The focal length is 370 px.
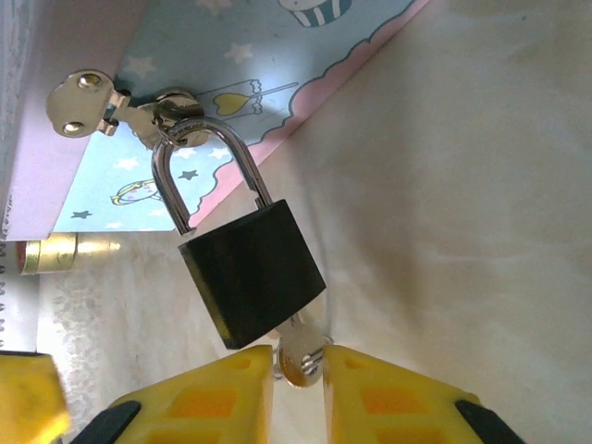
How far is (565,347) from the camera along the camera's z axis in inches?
2.73

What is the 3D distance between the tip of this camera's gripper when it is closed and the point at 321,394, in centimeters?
3.1

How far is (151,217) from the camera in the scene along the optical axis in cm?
14.8

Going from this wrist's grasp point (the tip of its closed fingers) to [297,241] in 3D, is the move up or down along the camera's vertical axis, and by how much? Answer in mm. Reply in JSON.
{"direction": "up", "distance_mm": 31}

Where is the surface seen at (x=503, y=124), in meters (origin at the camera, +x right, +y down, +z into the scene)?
(0.045, -0.022, 0.078)

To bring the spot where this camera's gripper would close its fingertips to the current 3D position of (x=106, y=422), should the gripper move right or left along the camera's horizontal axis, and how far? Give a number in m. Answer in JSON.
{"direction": "left", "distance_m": 0.031}

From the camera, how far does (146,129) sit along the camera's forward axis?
95 mm

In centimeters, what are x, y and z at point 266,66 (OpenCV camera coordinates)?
(-0.8, -4.1, 9.4)

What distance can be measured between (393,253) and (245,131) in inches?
2.38

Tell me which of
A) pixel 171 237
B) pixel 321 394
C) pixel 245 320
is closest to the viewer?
pixel 245 320

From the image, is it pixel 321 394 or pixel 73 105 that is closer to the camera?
pixel 73 105

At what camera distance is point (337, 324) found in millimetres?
112

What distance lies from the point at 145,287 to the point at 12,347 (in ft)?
1.70

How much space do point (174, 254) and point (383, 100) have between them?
5.50 inches

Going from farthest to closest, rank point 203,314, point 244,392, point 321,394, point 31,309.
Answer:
1. point 31,309
2. point 203,314
3. point 321,394
4. point 244,392

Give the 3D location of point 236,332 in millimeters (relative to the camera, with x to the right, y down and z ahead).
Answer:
(-15, 26, 89)

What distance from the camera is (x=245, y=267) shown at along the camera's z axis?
0.09 metres

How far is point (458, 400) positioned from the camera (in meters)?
0.06

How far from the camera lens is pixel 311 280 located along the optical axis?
94 mm

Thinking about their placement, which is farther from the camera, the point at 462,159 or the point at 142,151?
the point at 142,151

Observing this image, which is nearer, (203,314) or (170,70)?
(170,70)

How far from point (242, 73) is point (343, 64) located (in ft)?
0.09

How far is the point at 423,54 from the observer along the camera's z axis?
9.1cm

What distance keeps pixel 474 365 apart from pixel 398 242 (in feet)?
0.11

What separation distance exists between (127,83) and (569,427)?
119 millimetres

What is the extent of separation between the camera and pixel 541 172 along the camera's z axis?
0.07 metres

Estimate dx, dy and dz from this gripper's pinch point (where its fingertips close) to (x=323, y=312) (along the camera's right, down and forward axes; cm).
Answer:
(0.8, -0.8, 2.2)
